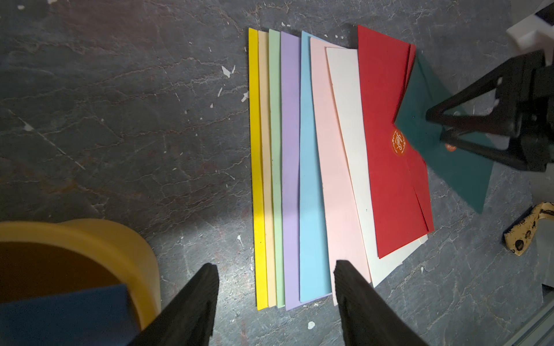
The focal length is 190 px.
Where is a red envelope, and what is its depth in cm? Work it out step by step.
Location: (401, 197)
Edge pixels: (384, 35), (406, 244)
Size in the image = sqrt((406 - 384)^2 + (244 - 35)^2) = 210 px
True size: about 22.9 cm
Depth = focal length * true size / size in the image = 190 * 22.9 / 210 = 20.7 cm
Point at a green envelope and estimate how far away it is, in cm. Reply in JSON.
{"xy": [462, 168], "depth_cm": 27.0}
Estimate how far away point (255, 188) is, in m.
0.164
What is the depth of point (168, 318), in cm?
6.2
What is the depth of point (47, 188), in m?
0.119
